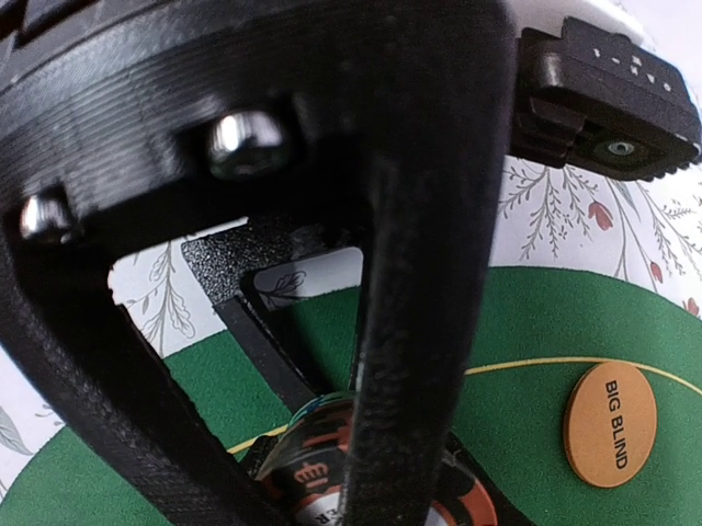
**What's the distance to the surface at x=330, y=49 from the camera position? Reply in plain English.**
About 1.0 inches from the camera.

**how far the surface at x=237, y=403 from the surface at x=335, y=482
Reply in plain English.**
About 2.8 inches apart.

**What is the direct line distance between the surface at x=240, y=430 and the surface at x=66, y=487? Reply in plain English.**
Estimated: 2.8 inches.

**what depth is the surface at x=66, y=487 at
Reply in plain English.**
3.4 inches from the camera.

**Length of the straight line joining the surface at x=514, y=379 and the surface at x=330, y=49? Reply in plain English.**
It comes to 4.7 inches.

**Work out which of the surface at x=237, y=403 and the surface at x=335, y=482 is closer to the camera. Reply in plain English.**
The surface at x=335, y=482 is closest.

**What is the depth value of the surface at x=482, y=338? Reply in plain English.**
That's 4.7 inches.

